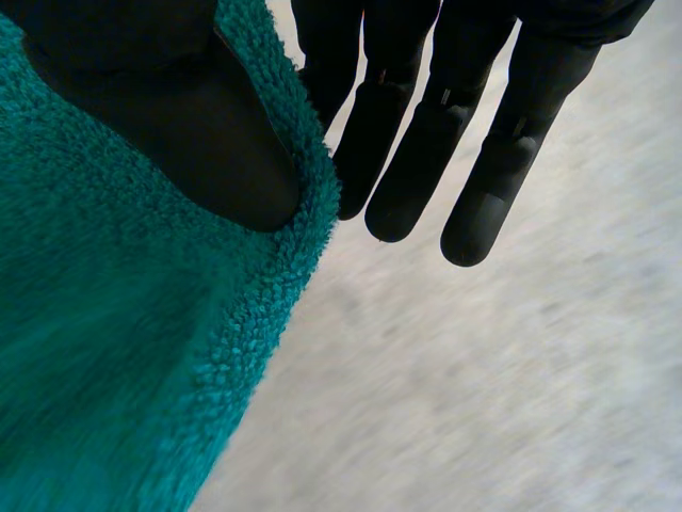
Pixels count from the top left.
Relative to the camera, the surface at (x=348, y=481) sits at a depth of fifty-two centimetres.
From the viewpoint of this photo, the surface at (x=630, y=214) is seventy-two centimetres away.
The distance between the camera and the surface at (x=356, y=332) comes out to fifty-six centimetres.
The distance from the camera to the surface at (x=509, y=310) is sixty-two centimetres.
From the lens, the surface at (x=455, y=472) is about fifty-five centimetres away.
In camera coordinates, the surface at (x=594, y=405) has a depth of sixty-two centimetres.
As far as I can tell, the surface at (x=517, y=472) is fifty-seven centimetres from the camera.
